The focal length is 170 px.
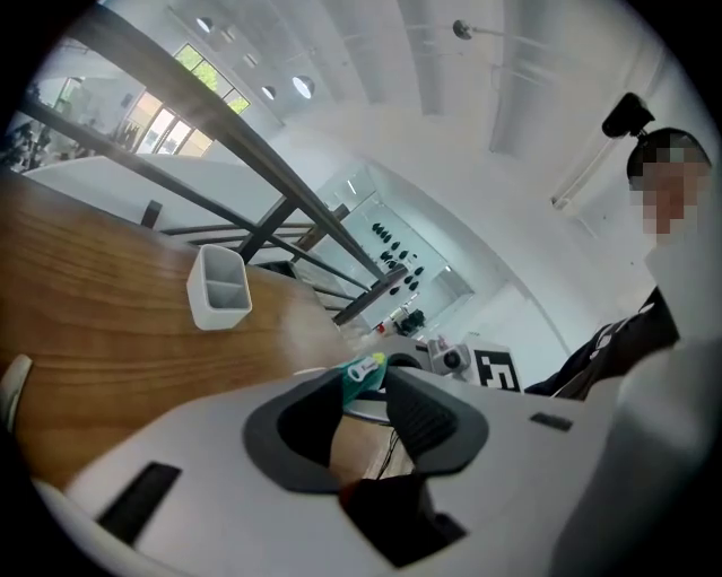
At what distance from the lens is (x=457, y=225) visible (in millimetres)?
2000

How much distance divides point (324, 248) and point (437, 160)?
11.469 feet

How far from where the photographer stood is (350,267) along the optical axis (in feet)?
14.43

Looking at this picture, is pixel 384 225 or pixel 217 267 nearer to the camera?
pixel 217 267

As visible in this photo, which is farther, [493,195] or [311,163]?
[311,163]

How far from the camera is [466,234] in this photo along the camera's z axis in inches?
77.12

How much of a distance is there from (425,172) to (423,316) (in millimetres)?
4594

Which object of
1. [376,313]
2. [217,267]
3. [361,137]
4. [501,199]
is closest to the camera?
[217,267]

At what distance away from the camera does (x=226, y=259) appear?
11.31 inches

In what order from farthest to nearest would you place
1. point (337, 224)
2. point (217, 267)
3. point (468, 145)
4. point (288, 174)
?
point (468, 145), point (337, 224), point (288, 174), point (217, 267)

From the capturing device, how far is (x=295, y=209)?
0.57m

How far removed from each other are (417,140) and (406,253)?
2.43 meters

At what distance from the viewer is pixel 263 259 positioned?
2.19 meters

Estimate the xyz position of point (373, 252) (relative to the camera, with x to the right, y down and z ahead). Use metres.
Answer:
(0.319, -0.930, 4.281)

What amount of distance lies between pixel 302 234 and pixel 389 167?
175.4cm

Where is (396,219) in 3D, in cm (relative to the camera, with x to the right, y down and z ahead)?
(92.7, -182.8, 424.7)

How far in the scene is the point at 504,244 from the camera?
5.275 feet

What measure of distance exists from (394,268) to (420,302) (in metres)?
3.95

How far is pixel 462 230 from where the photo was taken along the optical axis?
6.482ft

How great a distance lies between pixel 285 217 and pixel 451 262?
385.9 cm

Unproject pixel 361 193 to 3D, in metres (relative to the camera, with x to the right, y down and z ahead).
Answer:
(-0.003, -2.476, 4.066)

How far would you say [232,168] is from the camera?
123.8cm

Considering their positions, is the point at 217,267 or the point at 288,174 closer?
the point at 217,267
